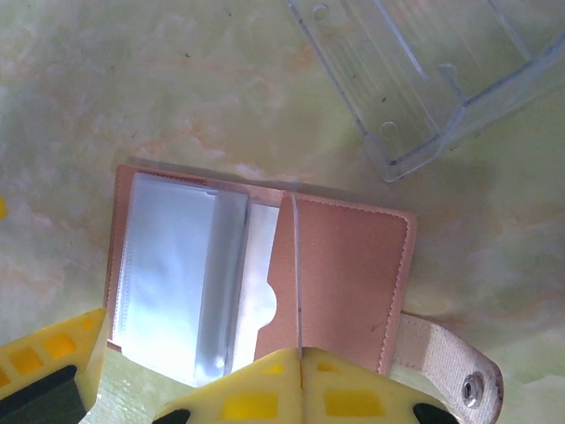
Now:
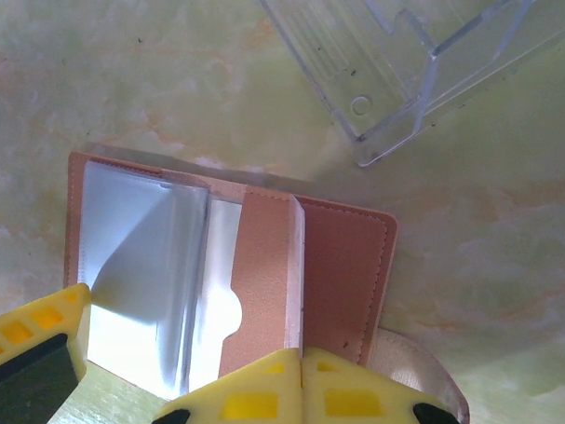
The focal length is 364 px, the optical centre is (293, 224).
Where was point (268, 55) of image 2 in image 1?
[307, 78]
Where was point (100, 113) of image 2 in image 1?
[146, 118]
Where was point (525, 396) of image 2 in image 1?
[518, 383]
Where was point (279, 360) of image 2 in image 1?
on the gripper
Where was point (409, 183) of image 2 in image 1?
[428, 198]
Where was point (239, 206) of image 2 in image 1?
[277, 209]
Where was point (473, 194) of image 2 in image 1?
[482, 211]
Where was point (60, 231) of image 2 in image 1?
[102, 223]
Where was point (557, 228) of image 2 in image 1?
[552, 243]
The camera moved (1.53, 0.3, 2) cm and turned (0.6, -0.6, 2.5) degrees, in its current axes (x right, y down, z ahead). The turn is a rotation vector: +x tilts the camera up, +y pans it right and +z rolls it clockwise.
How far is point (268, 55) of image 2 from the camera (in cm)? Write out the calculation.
Match in image 1: (307, 78)
Lens distortion: small
Without the rotation = (307, 78) rotated by (-0.6, 0.6, -2.5) degrees = (304, 82)
Shift in x = 304 - 268 = 36 px
Pixels from centre = 304 - 293 = 11 px
Depth = (focal length * move right - pixels from centre * move ahead) / shift = (364 * 1.53 - 11 * 2) / 36 = (556.92 - 22) / 36 = 534.92 / 36 = 14.9 cm
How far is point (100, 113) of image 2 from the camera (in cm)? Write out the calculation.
Match in image 1: (146, 118)
Lens distortion: small
Without the rotation = (146, 118) rotated by (-0.6, 0.6, -2.5) degrees = (146, 129)
Shift in x = 146 - 100 = 46 px
Pixels from centre = 146 - 293 = -147 px
Depth = (focal length * move right - pixels from centre * move ahead) / shift = (364 * 1.53 - (-147) * 2) / 46 = (556.92 - (-294)) / 46 = 850.92 / 46 = 18.5 cm
